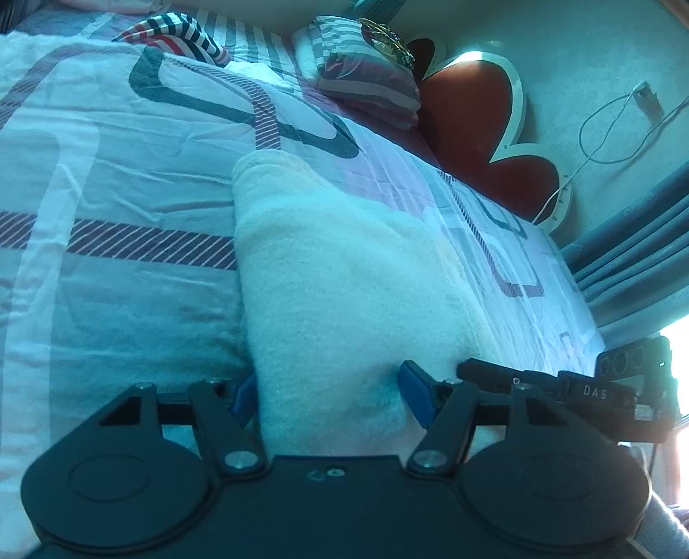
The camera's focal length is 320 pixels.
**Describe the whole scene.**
A folded, fuzzy cream cloth item lies on a bed with a patterned cover, and a black gripper is in the foreground. Striped pillows rest at the far end of the bed, near a red heart-shaped panel with a pale border. A white cable hangs from a plug on the wall, and a grey-blue curtain is on the right.

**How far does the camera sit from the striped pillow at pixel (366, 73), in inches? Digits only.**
42.6

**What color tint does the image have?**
A bluish-green tint

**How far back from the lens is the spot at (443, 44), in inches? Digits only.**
52.9

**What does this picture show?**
It shows a black gripper in front of a folded cream cloth item on a bed with a patterned cover.

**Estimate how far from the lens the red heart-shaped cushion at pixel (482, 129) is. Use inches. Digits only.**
47.3

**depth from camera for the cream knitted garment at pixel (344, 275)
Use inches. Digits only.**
6.5

